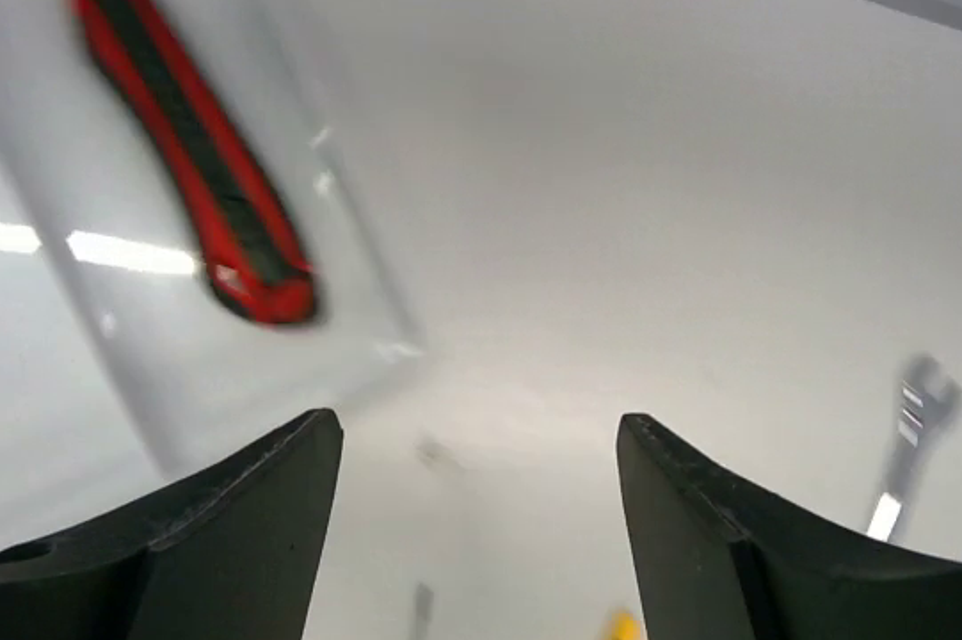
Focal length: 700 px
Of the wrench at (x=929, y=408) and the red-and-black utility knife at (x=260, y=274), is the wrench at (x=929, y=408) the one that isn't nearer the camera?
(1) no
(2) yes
(2) yes
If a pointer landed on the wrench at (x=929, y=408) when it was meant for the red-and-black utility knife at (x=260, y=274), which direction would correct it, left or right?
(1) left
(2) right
(1) left
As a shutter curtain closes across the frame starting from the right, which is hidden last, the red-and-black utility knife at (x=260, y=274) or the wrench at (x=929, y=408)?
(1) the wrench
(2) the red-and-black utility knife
(2) the red-and-black utility knife
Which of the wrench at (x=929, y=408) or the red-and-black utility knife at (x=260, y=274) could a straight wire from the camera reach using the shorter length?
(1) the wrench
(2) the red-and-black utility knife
(2) the red-and-black utility knife
